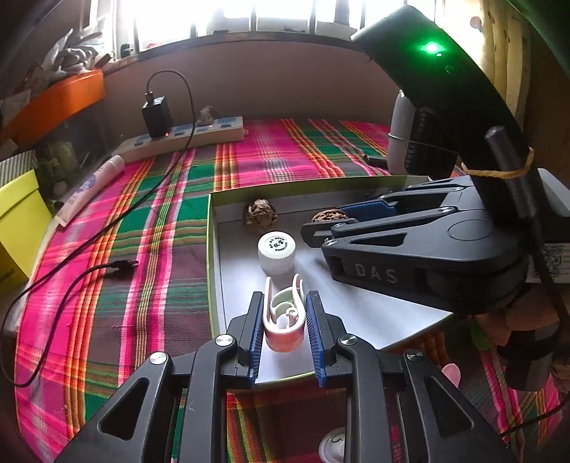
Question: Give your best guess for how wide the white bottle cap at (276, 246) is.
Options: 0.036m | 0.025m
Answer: 0.025m

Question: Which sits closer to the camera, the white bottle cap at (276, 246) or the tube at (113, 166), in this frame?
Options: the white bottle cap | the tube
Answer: the white bottle cap

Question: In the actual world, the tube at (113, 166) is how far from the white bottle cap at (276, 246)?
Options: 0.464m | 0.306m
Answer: 0.306m

